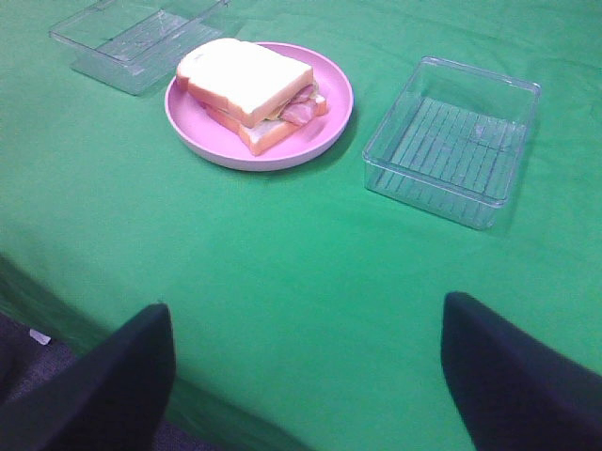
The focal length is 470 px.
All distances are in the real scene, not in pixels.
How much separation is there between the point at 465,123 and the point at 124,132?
0.379 m

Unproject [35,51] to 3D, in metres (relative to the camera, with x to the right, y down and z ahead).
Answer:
(-0.341, -0.202, 0.610)

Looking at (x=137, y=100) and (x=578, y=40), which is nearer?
(x=137, y=100)

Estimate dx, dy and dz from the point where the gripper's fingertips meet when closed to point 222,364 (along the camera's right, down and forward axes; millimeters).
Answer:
(-59, 86, 235)

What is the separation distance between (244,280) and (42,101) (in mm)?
343

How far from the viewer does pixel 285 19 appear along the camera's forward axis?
0.674 m

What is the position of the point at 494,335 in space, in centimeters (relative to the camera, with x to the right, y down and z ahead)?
(3.8, 2.5, 9.4)

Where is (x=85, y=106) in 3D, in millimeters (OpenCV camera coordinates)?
(-246, -116, 542)

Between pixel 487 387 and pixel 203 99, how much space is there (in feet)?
1.514

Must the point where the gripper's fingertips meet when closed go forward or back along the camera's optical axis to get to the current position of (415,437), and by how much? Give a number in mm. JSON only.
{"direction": "forward", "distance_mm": 203}

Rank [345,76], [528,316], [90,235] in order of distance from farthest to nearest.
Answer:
[345,76]
[90,235]
[528,316]

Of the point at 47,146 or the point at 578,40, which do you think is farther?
the point at 578,40

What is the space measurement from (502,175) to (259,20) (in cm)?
40.1

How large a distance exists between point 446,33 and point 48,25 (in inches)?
21.52

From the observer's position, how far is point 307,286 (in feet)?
1.304

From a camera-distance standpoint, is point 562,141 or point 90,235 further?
point 562,141

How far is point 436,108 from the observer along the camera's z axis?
1.807 feet

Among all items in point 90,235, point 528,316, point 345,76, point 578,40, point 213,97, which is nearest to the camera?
point 528,316

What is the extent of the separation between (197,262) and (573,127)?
437mm

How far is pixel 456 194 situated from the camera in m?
0.417

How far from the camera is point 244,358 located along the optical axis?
0.357 m

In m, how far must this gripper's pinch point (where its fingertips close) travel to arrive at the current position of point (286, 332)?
0.260

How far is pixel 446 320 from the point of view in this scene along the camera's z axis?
117 millimetres

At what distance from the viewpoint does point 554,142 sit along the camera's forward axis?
51.6cm

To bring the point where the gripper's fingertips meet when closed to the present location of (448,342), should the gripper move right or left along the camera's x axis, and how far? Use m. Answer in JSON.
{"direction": "right", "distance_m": 0.036}

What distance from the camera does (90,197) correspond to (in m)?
0.456

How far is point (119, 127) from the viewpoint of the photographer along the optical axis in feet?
1.709
